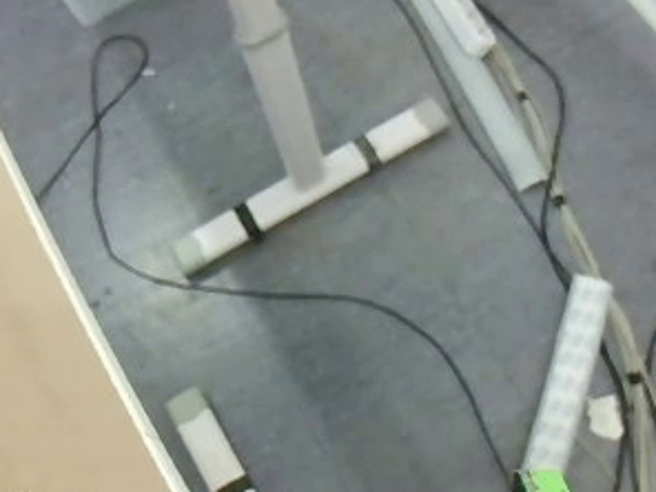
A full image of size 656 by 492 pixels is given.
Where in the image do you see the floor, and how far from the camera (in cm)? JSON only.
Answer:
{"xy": [524, 271], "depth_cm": 125.2}

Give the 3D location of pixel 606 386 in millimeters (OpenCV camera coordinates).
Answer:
(421, 206, 1162)

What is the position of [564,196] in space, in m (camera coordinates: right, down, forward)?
(0.385, -0.086, 1.288)

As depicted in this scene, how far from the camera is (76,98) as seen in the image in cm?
148.9

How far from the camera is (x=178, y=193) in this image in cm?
138.4

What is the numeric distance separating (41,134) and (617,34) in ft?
3.568

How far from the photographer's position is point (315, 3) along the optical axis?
1.499m

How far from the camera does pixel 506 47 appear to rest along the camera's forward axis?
4.614 ft

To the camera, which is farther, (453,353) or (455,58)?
(455,58)

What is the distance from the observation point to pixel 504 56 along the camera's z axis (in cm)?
139.7

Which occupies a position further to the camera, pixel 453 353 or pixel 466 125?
pixel 466 125

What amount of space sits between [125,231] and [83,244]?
0.080 m

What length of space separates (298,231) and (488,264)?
31.3 centimetres

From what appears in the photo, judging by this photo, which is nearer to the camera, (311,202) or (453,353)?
(453,353)

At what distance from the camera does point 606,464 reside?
1120 mm

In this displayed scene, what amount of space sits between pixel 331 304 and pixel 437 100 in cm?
40.3

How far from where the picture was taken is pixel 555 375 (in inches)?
45.16

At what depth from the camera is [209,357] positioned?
4.148 ft
